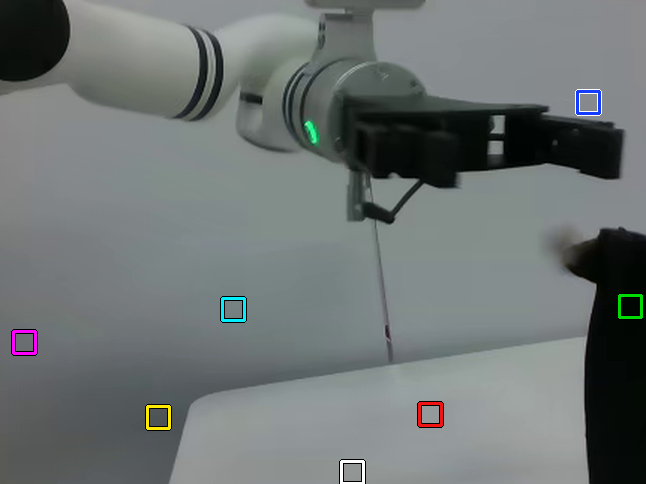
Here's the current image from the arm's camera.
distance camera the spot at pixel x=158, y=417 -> 34.3 inches
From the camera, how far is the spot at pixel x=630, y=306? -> 12.0 inches
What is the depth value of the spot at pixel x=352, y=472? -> 26.3 inches
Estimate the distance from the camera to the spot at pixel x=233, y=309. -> 33.4 inches
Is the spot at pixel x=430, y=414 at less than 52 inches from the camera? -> yes
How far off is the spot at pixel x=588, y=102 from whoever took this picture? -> 31.8 inches
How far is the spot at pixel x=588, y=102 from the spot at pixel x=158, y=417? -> 19.5 inches
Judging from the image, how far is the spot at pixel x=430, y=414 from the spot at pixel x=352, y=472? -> 4.3 inches
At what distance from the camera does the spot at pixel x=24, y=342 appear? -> 33.6 inches
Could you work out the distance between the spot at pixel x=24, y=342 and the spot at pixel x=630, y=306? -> 26.4 inches
